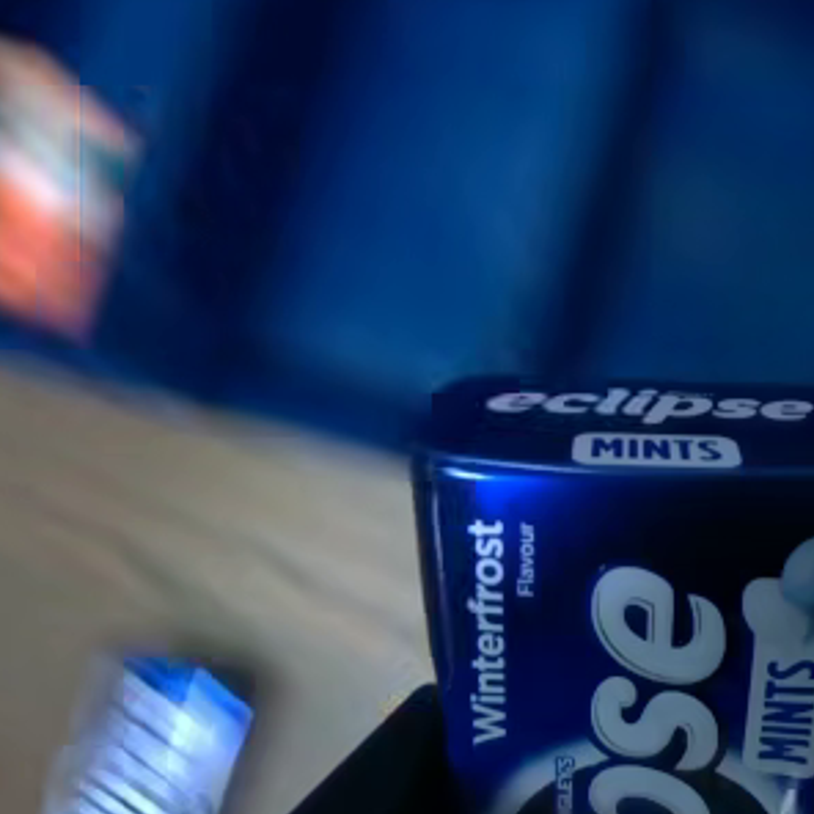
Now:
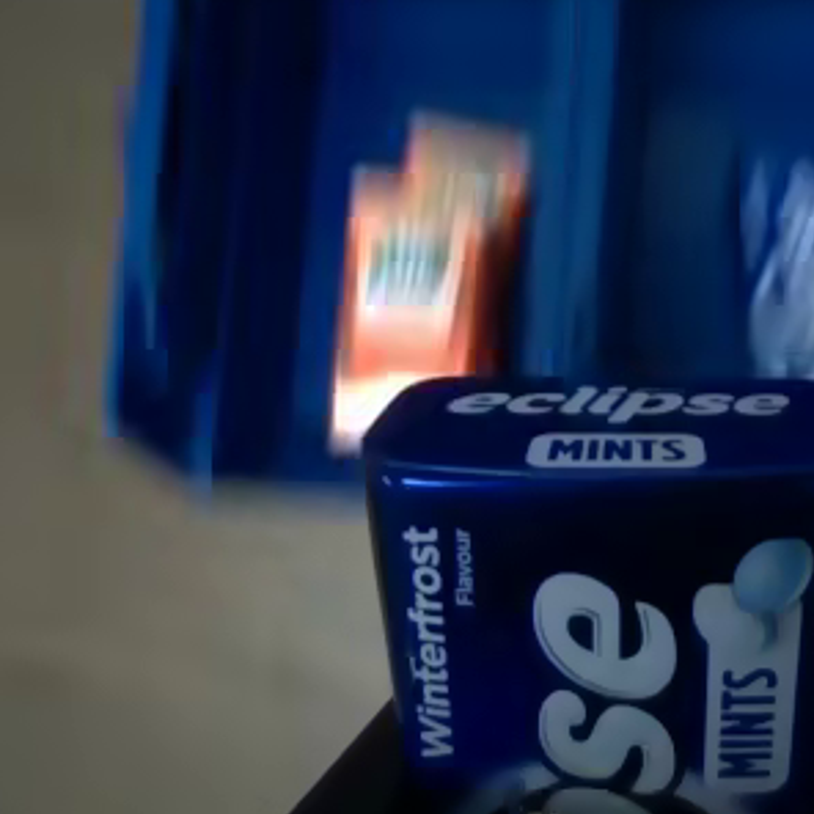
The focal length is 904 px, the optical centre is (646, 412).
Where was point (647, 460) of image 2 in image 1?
on the gripper
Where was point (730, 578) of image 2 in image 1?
on the gripper
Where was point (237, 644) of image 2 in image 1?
out of view
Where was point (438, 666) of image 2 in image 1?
on the gripper
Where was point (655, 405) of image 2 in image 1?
on the gripper
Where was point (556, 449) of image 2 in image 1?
on the gripper
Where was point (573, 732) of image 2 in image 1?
moved
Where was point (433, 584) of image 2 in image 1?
on the gripper
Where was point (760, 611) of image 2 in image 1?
on the gripper
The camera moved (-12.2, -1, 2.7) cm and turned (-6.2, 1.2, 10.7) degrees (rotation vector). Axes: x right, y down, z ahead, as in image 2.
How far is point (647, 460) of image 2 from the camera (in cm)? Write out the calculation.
Match in image 1: it moves with the camera, so can't triangulate
Estimated depth ≈ 6.1 cm
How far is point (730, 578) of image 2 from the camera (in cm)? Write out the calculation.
Match in image 1: it moves with the camera, so can't triangulate
Estimated depth ≈ 6.2 cm
